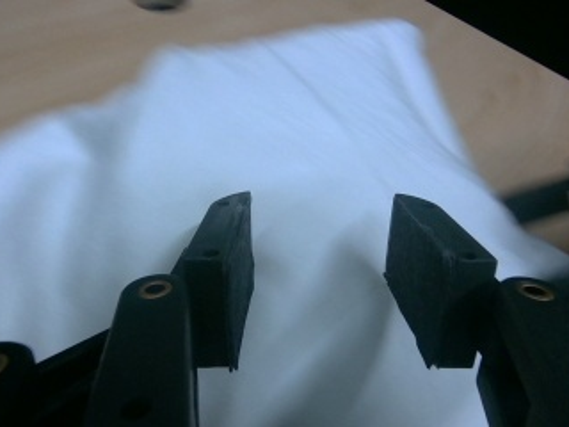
more remote of point column 406, row 139 and point column 198, row 289 = Point column 406, row 139
point column 66, row 77 depth estimate = 26.8 cm
straight-line distance point column 402, row 241 to point column 198, row 289 = 5.5 cm
point column 402, row 241 camera range = 10.2 cm
extra depth of point column 544, row 162 over point column 118, row 233 = 9.6 cm
camera depth of point column 80, row 166 = 21.6 cm
distance from point column 66, row 77 to point column 406, row 139 = 24.2 cm
